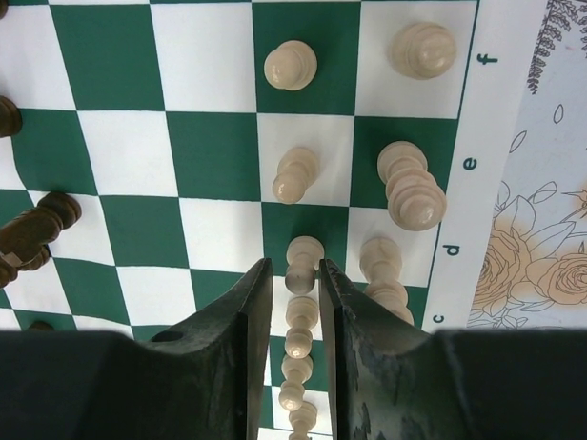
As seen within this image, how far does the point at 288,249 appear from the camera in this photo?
167mm

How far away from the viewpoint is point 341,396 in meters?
0.084

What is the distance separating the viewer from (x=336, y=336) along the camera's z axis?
90mm

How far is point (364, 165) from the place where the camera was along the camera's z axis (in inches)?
5.74

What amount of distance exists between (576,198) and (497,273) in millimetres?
42

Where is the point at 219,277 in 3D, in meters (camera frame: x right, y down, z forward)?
(-0.035, 0.028, 0.180)

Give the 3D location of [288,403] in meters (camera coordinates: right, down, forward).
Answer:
(-0.002, 0.086, 0.173)

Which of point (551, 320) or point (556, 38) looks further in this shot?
point (551, 320)

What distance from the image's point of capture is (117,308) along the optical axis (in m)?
0.197

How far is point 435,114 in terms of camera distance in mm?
134

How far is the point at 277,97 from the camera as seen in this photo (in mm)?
139

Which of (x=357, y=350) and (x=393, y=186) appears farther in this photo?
(x=393, y=186)

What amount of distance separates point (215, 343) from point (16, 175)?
0.156 meters

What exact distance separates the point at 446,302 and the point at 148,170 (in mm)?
144

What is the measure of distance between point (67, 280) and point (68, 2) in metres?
0.131

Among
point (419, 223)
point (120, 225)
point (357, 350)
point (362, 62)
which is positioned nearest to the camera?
point (357, 350)

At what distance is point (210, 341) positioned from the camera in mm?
71

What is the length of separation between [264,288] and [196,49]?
0.294 ft

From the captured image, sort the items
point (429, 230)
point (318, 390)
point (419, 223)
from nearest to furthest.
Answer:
point (419, 223) → point (429, 230) → point (318, 390)

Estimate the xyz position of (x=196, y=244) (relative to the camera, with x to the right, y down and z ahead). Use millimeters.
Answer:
(-45, 11, 173)

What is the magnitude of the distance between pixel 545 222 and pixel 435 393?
14.3cm

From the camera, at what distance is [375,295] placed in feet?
0.425

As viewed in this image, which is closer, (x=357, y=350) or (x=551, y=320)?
(x=357, y=350)
